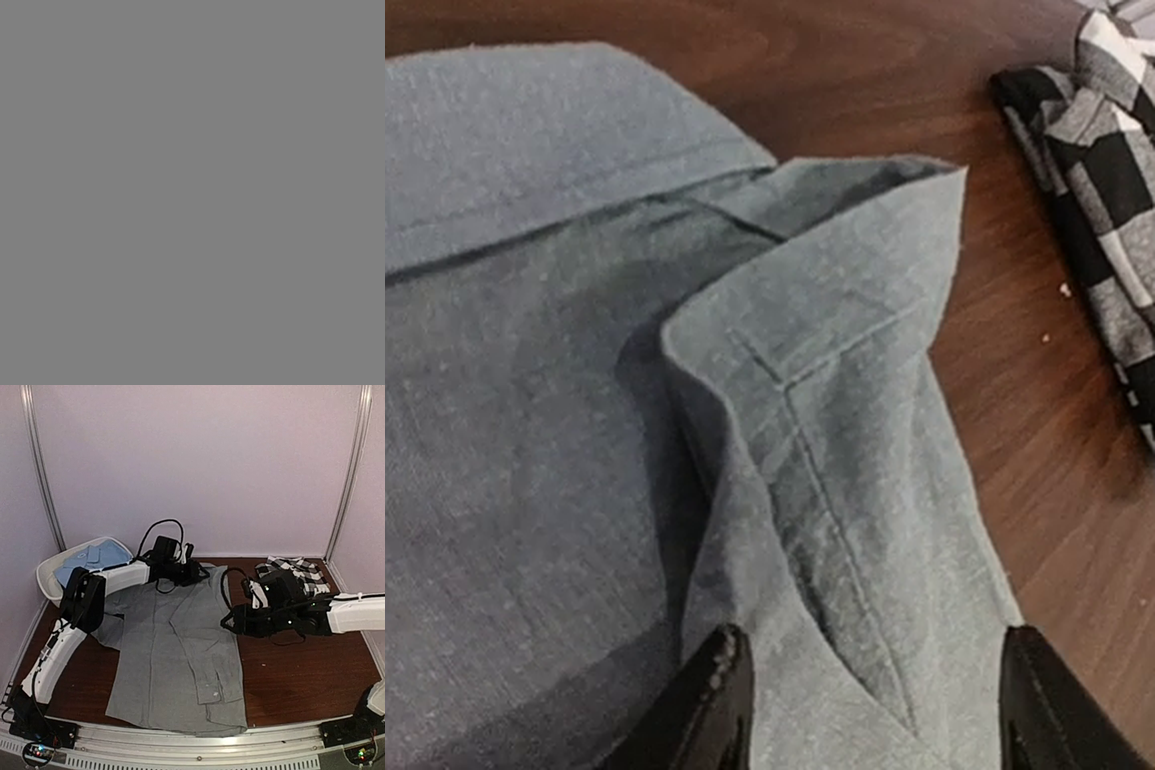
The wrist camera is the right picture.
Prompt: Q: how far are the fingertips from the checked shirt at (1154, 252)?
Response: Around 22.4 centimetres.

